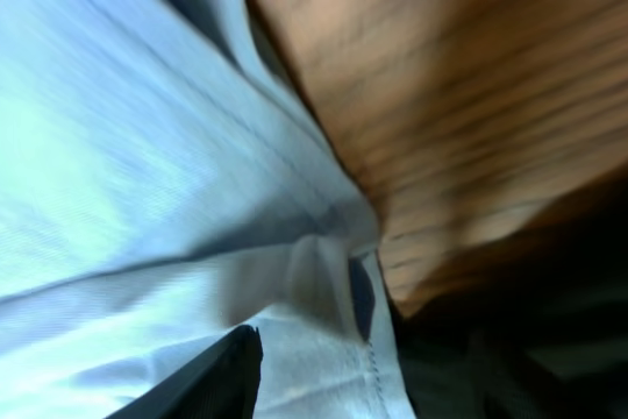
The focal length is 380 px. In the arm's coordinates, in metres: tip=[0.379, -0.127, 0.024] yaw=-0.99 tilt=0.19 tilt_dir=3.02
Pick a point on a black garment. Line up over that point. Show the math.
Black garment: pixel (607, 343)
Going straight down, the gripper lands at: (373, 273)
Offset right in the image: about 0.062 m
Offset up in the image: about 0.000 m
Image right, in the arm's axes = (cos(yaw), sin(yaw)) = (cos(-0.99), sin(-0.99)) = (0.549, -0.836)
Image up, in the arm's axes = (-sin(yaw), cos(yaw)) = (0.836, 0.549)
Move = offset right * image right + offset up * image up = 0.062 * (0.549, -0.836) + 0.000 * (0.836, 0.549) = (0.034, -0.052) m
New position = tip + move = (0.379, -0.127) + (0.034, -0.052) = (0.413, -0.179) m
Distance to move = sqrt(0.034^2 + (-0.052)^2) = 0.062 m
Already lined up (within 0.02 m)? 0.062 >= 0.02, so no
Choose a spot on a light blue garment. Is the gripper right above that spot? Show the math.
Light blue garment: pixel (184, 215)
Going straight down, the gripper lands at: (373, 273)
Offset right in the image: about -0.059 m
Offset up in the image: about 0.016 m
Image right, in the arm's axes = (cos(yaw), sin(yaw)) = (cos(-0.99), sin(-0.99)) = (0.549, -0.836)
Image up, in the arm's axes = (-sin(yaw), cos(yaw)) = (0.836, 0.549)
Move = offset right * image right + offset up * image up = -0.059 * (0.549, -0.836) + 0.016 * (0.836, 0.549) = (-0.019, 0.058) m
New position = tip + move = (0.379, -0.127) + (-0.019, 0.058) = (0.360, -0.069) m
Distance to move = sqrt((-0.019)^2 + 0.058^2) = 0.061 m
Lined up (within 0.02 m)? 0.061 >= 0.02, so no
